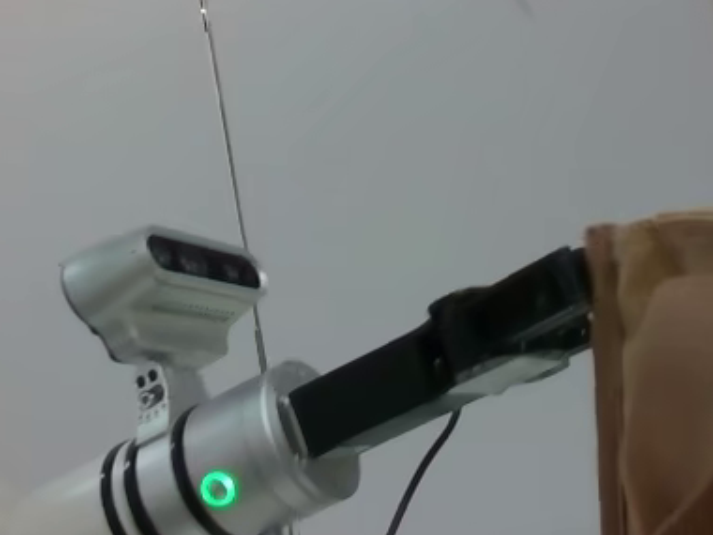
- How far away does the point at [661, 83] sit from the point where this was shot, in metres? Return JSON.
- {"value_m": 0.884}
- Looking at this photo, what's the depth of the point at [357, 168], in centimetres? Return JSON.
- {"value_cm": 82.7}
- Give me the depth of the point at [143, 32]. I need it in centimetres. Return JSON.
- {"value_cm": 79.8}
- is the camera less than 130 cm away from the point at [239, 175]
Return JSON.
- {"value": true}
